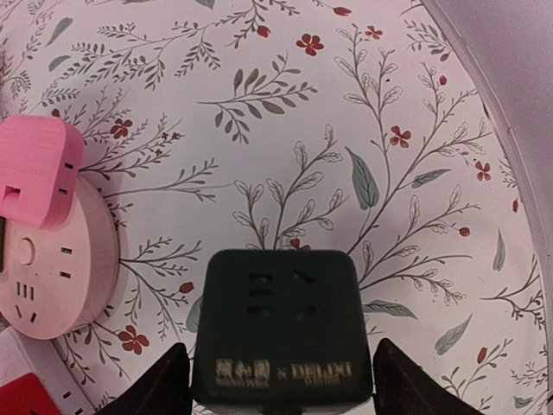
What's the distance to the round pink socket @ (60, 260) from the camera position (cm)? 12 cm
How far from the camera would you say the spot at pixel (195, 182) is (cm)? 15 cm
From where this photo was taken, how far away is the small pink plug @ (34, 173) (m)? 0.11 m
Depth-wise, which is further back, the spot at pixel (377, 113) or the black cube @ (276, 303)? the spot at pixel (377, 113)
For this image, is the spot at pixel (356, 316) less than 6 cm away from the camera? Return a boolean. false
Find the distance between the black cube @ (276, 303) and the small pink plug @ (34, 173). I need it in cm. 13 cm
